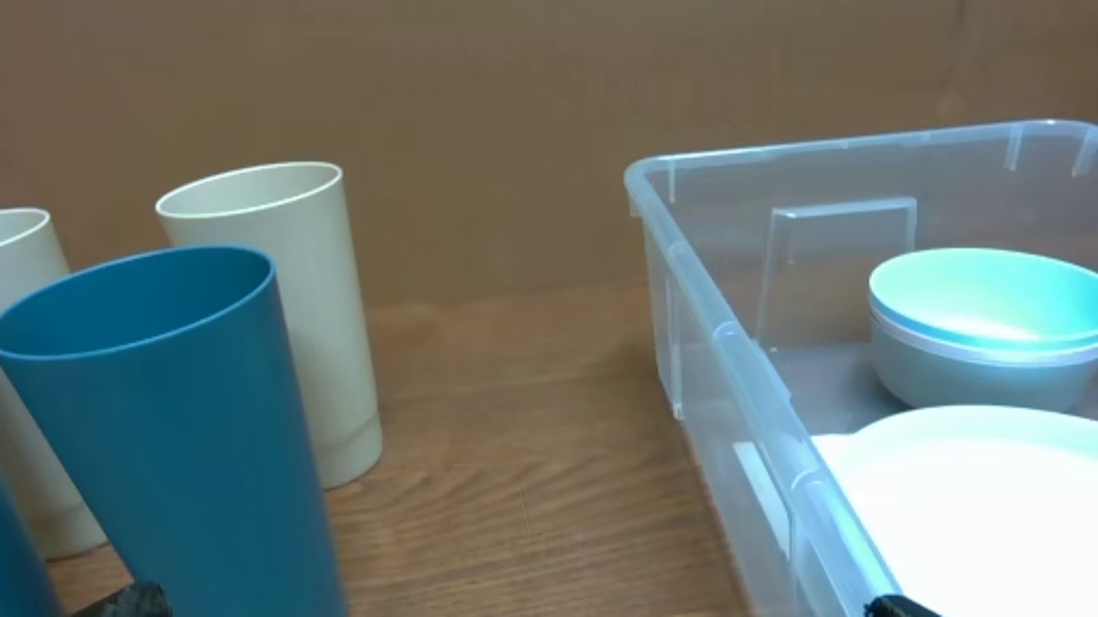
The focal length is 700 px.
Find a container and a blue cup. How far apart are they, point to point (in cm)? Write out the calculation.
Container: at (775, 221), depth ≈ 43.5 cm
Blue cup: at (139, 348), depth ≈ 19.9 cm
Offset across the image ≈ 28.0 cm
Depth offset = 43.5 − 19.9 = 23.6 cm
Straight-line distance = √(offset across the image² + depth offset²) = √(28.0² + 23.6²) = 36.6 cm
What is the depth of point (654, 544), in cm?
33.6
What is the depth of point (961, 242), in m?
0.450
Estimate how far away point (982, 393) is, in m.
0.352
